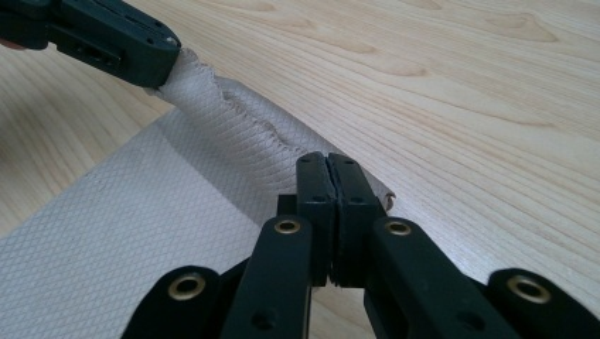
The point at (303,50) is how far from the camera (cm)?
Its depth is about 19.3 cm.

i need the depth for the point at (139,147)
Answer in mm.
It's roughly 163 mm from the lens.

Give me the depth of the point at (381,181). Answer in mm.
Approximately 136 mm.

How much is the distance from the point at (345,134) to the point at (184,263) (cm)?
I get 9.5 cm.

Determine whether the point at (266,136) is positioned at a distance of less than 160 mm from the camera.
Yes

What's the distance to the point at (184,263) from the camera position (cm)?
Approximately 13.0 cm.

